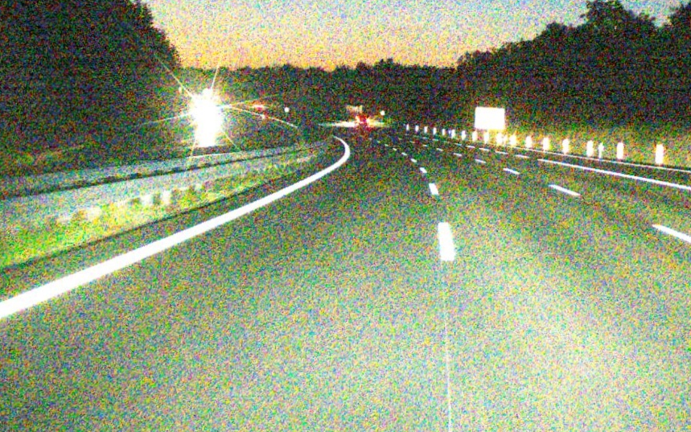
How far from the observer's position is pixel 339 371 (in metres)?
8.68

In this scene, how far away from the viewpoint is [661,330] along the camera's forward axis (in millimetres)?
10360

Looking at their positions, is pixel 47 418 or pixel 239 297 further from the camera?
pixel 239 297

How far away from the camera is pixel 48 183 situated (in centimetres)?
1830

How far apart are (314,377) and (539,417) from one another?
5.88 feet

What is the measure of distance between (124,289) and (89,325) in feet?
7.56

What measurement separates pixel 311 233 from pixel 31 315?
30.7 feet

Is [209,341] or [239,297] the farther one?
[239,297]

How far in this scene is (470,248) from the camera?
1783cm

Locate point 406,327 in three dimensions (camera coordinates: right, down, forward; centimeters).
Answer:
(50, 86, 1060)

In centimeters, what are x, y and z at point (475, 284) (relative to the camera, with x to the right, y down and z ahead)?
(136, 69, 1369)

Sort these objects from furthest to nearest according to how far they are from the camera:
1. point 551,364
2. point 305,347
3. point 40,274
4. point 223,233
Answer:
point 223,233, point 40,274, point 305,347, point 551,364

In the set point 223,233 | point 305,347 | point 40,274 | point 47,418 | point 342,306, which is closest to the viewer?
point 47,418

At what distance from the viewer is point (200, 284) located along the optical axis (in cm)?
1380

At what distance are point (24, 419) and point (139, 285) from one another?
255 inches

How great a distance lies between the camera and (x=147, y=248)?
58.7 feet

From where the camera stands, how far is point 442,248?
1766cm

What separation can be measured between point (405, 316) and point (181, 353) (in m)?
2.38

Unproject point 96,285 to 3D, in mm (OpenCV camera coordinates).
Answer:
(-2514, 665, 13756)

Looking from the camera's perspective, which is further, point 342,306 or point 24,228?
point 24,228

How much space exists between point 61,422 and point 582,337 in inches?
173

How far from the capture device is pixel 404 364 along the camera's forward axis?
8792 millimetres

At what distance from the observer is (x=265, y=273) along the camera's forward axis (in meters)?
14.7
